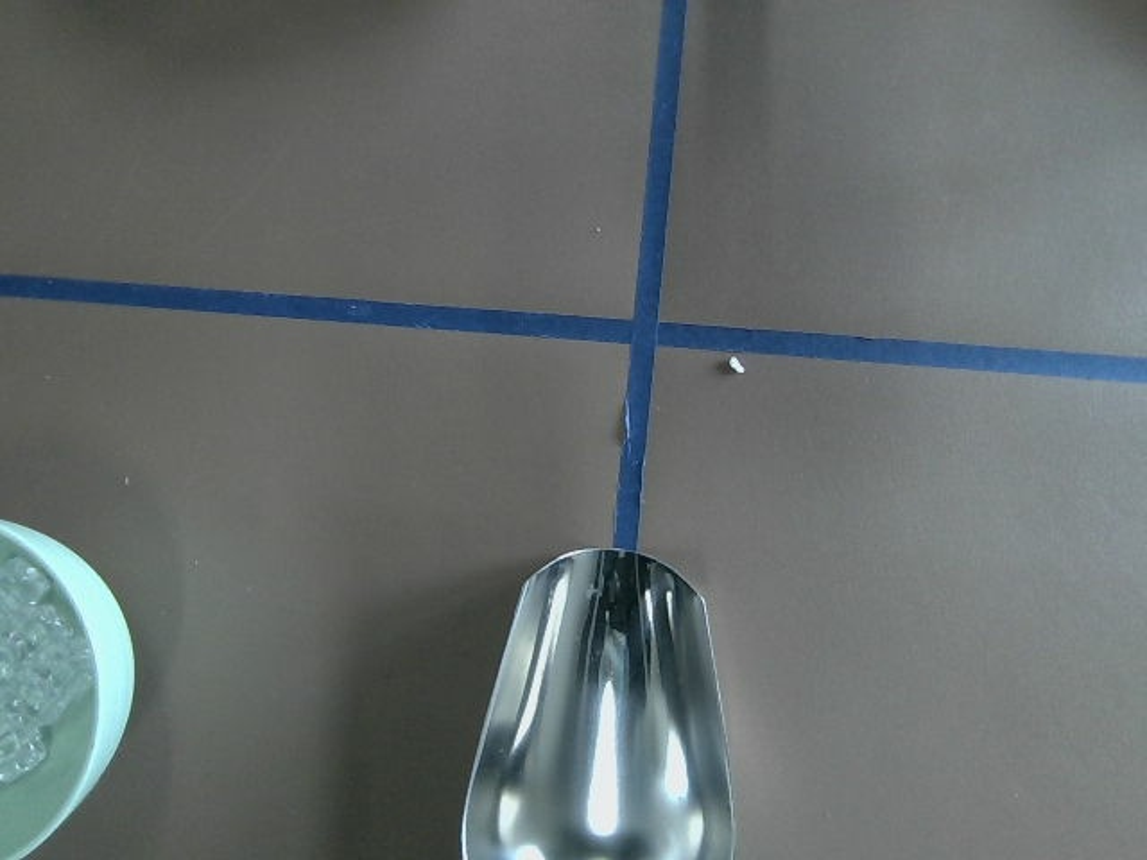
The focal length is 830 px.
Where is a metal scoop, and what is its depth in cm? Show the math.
Position in the image: (599, 717)
Edges: (490, 704), (719, 704)
Size in pixels = 719 - 490 = 229 px
Real size: about 8.9 cm
Depth = focal length * real size / size in pixels = 830 * 8.9 / 229 = 32.3 cm
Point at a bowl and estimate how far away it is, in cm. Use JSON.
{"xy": [112, 683], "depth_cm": 31.5}
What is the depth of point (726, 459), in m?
0.337
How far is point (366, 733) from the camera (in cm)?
34.4
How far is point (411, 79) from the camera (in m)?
0.352
